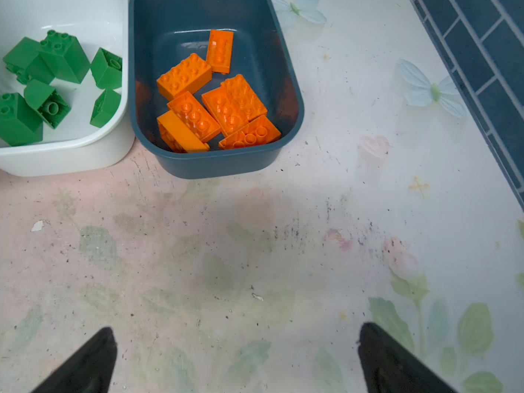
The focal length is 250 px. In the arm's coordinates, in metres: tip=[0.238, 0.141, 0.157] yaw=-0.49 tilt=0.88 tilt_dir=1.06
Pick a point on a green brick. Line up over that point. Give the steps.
Green brick: pixel (12, 120)
Where the gripper would land: (229, 322)
Error right in the image ≈ -0.217 m
Error up in the image ≈ 0.175 m
Image right, in the arm's axes = (cos(yaw), sin(yaw)) = (cos(-0.49), sin(-0.49)) = (0.882, -0.471)
Image up, in the arm's axes = (-sin(yaw), cos(yaw)) = (0.471, 0.882)
Move = error right × image right + error up × image up = -0.217 × (0.882, -0.471) + 0.175 × (0.471, 0.882) = (-0.109, 0.257) m
New position = tip + move = (0.238, 0.141) + (-0.109, 0.257) = (0.129, 0.398) m
Distance to move = √((-0.109)² + 0.257²) = 0.279 m
Lined up before moving (within 0.02 m)? 0.279 ≥ 0.02, so no
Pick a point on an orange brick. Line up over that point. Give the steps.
Orange brick: pixel (190, 75)
Where the gripper would land: (229, 322)
Error right in the image ≈ -0.047 m
Error up in the image ≈ 0.257 m
Image right, in the arm's axes = (cos(yaw), sin(yaw)) = (cos(-0.49), sin(-0.49)) = (0.882, -0.471)
Image up, in the arm's axes = (-sin(yaw), cos(yaw)) = (0.471, 0.882)
Move = error right × image right + error up × image up = -0.047 × (0.882, -0.471) + 0.257 × (0.471, 0.882) = (0.080, 0.249) m
New position = tip + move = (0.238, 0.141) + (0.080, 0.249) = (0.318, 0.390) m
Distance to move = √(0.080² + 0.249²) = 0.262 m
Lined up before moving (within 0.02 m)? 0.262 ≥ 0.02, so no
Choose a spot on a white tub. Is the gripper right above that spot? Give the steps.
White tub: pixel (27, 1)
Where the gripper would land: (229, 322)
Error right in the image ≈ -0.251 m
Error up in the image ≈ 0.342 m
Image right, in the arm's axes = (cos(yaw), sin(yaw)) = (cos(-0.49), sin(-0.49)) = (0.882, -0.471)
Image up, in the arm's axes = (-sin(yaw), cos(yaw)) = (0.471, 0.882)
Move = error right × image right + error up × image up = -0.251 × (0.882, -0.471) + 0.342 × (0.471, 0.882) = (-0.060, 0.420) m
New position = tip + move = (0.238, 0.141) + (-0.060, 0.420) = (0.178, 0.561) m
Distance to move = √((-0.060)² + 0.420²) = 0.424 m
Lined up (within 0.02 m)? 0.424 ≥ 0.02, so no
